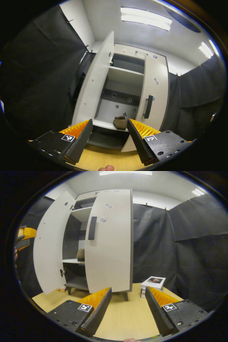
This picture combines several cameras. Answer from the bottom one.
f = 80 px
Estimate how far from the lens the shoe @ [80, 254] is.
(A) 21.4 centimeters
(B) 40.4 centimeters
B
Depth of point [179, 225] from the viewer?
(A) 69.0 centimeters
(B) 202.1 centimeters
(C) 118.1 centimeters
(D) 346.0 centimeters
A
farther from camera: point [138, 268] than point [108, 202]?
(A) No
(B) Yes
B
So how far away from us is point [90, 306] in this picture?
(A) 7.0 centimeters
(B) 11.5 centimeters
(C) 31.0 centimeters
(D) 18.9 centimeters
A
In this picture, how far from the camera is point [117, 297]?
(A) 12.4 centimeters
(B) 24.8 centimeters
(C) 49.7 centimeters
C
